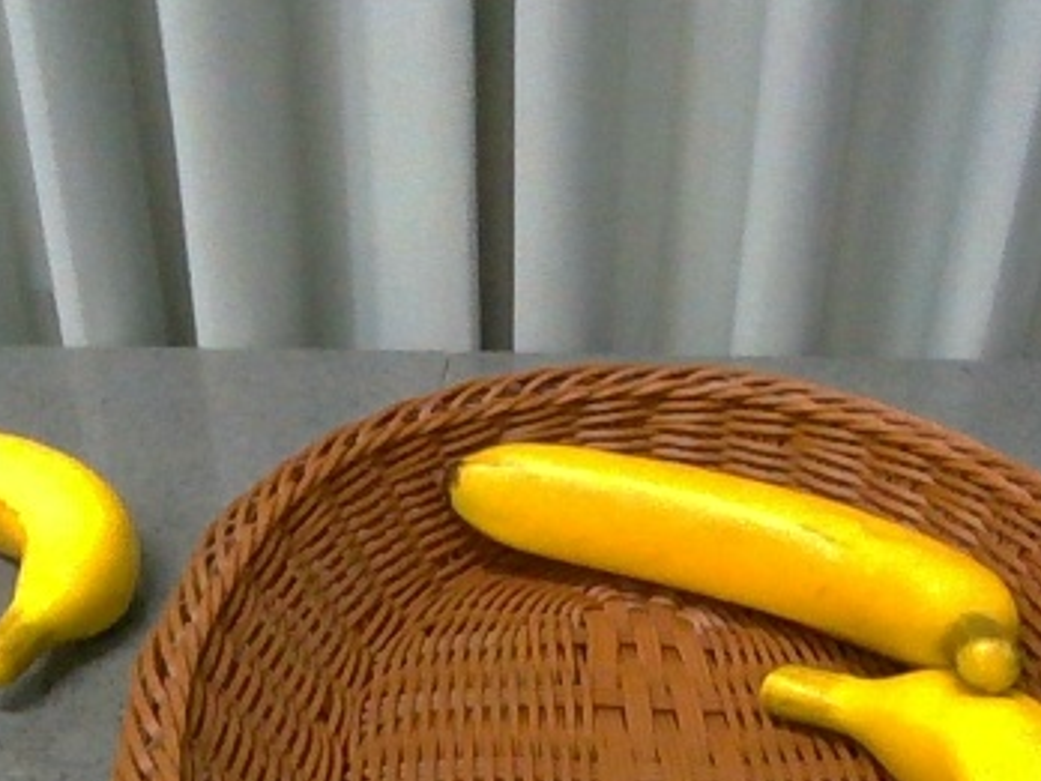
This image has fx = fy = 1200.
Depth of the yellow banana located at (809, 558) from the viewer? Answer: 35 centimeters.
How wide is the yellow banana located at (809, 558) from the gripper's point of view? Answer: 4 centimeters.
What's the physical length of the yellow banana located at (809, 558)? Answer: 18 centimeters.
